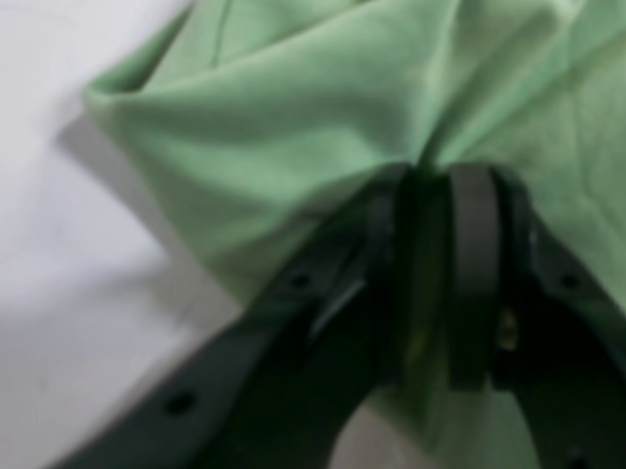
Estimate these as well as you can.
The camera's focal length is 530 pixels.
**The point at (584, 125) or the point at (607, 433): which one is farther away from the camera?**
the point at (584, 125)

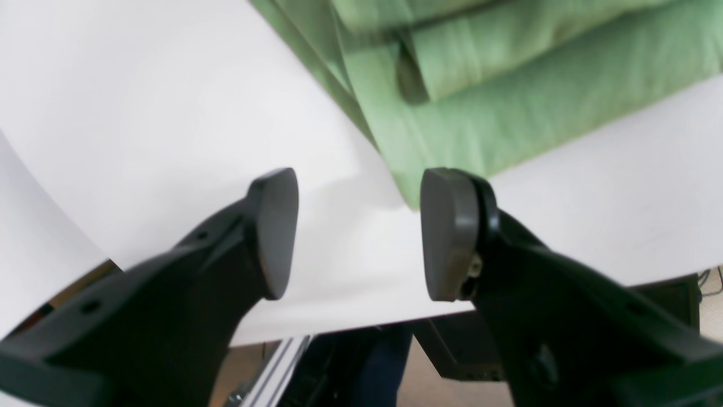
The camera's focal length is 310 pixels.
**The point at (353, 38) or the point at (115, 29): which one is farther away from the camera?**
the point at (115, 29)

